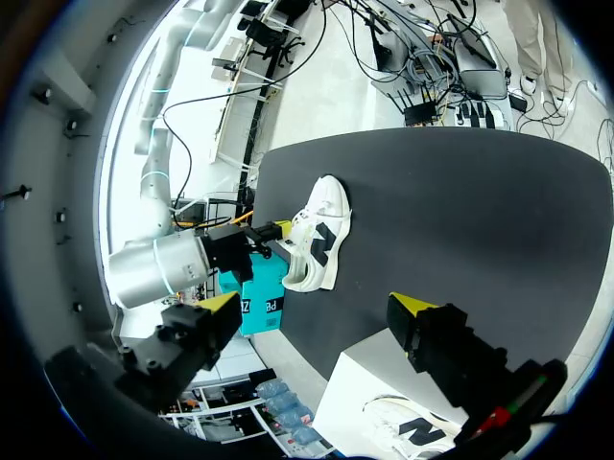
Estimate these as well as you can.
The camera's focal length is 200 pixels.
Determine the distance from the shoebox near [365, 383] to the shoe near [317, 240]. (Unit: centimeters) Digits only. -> 31.4
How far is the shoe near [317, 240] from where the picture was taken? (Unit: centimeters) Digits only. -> 45.3
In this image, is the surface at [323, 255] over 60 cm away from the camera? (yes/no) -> No
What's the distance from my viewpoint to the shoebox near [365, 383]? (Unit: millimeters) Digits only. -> 223
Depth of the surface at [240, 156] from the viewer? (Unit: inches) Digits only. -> 127.1
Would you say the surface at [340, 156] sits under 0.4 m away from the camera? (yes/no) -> No
